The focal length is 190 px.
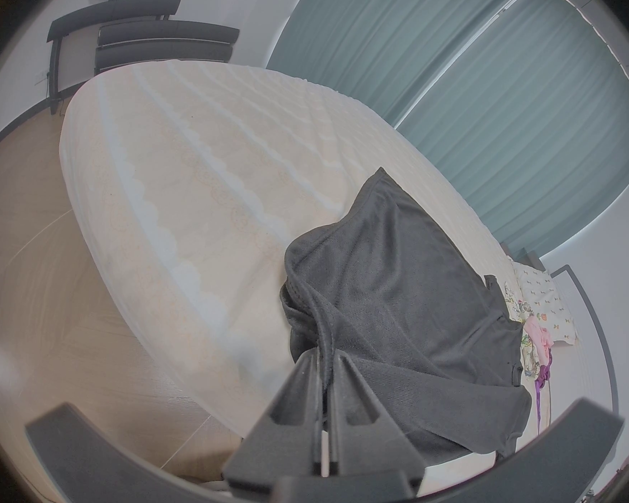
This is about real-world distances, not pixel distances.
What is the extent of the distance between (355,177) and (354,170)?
0.85 inches

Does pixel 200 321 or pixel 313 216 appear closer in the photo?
pixel 200 321

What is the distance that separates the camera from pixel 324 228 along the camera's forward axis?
17.1 cm

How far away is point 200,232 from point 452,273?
33.7 cm

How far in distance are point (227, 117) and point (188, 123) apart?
6.1 centimetres

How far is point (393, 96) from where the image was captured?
1168 mm

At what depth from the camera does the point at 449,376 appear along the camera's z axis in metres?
0.141

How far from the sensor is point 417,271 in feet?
0.696

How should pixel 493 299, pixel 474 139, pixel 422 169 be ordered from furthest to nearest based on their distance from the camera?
1. pixel 474 139
2. pixel 422 169
3. pixel 493 299

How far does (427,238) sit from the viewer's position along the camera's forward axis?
0.277 metres

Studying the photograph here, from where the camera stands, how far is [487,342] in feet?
0.667

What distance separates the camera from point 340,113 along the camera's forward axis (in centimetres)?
51.0

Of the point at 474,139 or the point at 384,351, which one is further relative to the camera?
the point at 474,139

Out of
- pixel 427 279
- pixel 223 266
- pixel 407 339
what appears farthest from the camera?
pixel 427 279

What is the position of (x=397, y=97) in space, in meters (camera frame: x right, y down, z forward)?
(0.647, -1.247, 1.153)

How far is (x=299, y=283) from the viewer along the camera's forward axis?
0.389ft

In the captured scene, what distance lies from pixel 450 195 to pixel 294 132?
783 mm

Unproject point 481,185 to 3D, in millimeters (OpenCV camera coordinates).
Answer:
(1353, -555, 1140)

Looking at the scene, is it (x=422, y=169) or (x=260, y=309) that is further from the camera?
(x=422, y=169)

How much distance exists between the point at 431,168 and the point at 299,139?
0.940 meters

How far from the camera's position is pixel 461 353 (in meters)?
0.164

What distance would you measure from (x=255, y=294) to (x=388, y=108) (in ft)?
5.804

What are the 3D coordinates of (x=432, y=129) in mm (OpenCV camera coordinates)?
(915, -976, 1153)
